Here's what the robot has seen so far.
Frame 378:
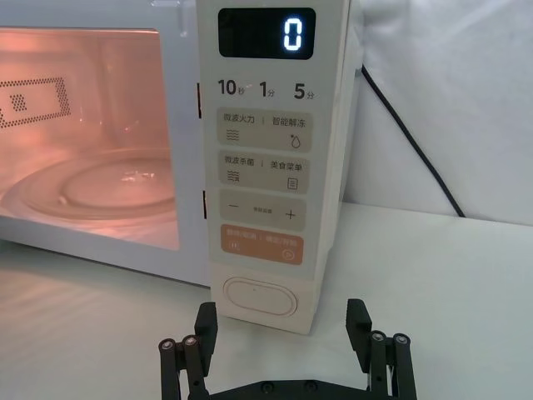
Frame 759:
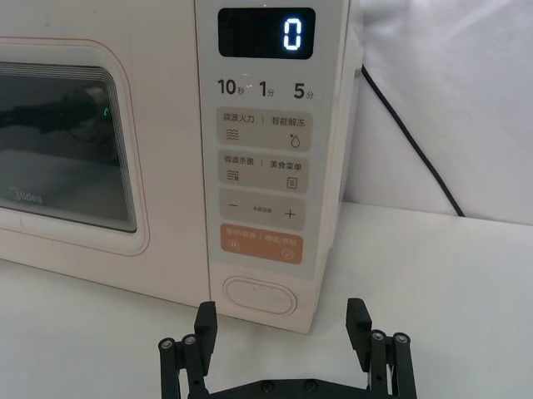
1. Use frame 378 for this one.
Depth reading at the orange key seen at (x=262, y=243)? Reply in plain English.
Close to 225 millimetres.
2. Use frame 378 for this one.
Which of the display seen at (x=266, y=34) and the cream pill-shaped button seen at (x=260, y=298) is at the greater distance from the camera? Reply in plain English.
It would be the cream pill-shaped button.
